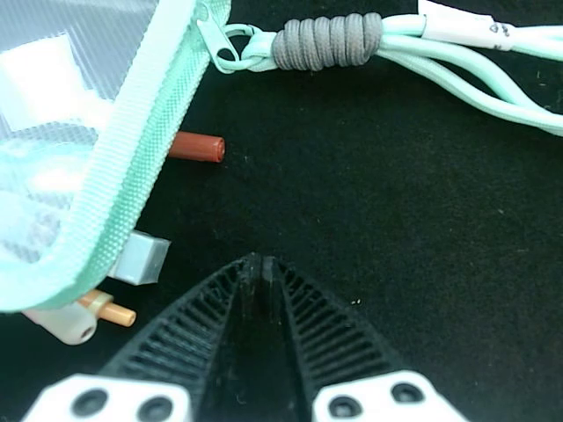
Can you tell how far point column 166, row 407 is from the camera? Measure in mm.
~73 mm.
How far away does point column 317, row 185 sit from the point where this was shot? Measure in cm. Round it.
~17 cm.
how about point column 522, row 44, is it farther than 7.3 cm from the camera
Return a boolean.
True
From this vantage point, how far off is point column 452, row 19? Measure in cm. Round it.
~15 cm.
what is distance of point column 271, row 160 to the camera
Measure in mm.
~171 mm.
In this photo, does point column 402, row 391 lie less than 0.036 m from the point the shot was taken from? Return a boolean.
False
